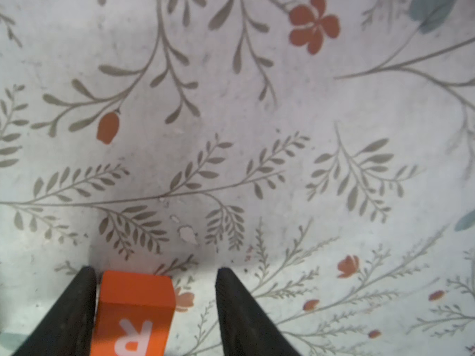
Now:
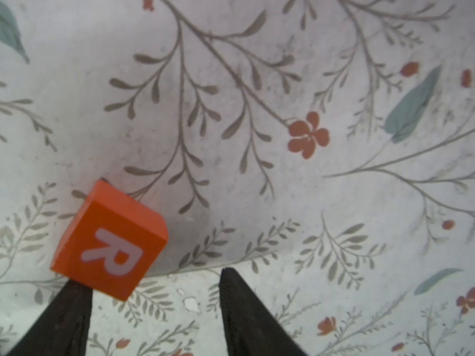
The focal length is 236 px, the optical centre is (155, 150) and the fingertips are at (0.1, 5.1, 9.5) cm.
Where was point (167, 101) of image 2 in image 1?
out of view
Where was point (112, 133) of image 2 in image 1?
[81, 23]
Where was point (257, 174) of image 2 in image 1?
[254, 74]
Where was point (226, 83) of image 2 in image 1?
out of view
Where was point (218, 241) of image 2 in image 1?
[214, 158]
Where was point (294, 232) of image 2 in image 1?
[303, 148]
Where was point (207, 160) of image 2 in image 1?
[194, 56]
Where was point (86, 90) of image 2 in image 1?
out of view
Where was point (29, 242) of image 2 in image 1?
[2, 156]
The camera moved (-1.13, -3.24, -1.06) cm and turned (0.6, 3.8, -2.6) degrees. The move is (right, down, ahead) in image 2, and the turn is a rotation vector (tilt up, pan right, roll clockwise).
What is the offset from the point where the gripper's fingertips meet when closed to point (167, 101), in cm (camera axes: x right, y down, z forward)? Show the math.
Same point in image 1: out of view, so can't triangulate
Depth by eye ≈ 8.5 cm
Right of the camera ≈ 0.4 cm
Down from the camera ≈ -1.6 cm
Offset = (right, down, depth) - fingertips = (0.4, -1.6, 8.5) - (0.1, 5.1, 9.5) = (0.3, -6.7, -1.0) cm
Between the fingers? no
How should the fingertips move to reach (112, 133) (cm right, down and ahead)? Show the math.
Same point in image 1: (81, 23)
Lens distortion: small
Without the rotation = (81, 23) rotated by (-0.6, -3.8, 2.6) degrees = (70, 20)
Shift in y = 20 - 133 = -113 px
Pixels from centre = 20 - 150 = -130 px
Depth = (focal length × move down - pixels from centre × move ahead) / shift = (236 × (-3.24) - (-130) × (-1.06)) / (-113) = (-764.64 - 137.8) / (-113) = -902.44 / (-113) = 8.0 cm
Right of the camera = (x - centre x) × depth / focal length = (112 - 155) × 8.0 / 236 = -1.5 cm
Down from the camera = (y - centre y) × depth / focal length = (133 - 150) × 8.0 / 236 = -0.6 cm
Offset = (right, down, depth) - fingertips = (-1.5, -0.6, 8.0) - (0.1, 5.1, 9.5) = (-1.6, -5.7, -1.5) cm
Between the fingers? no
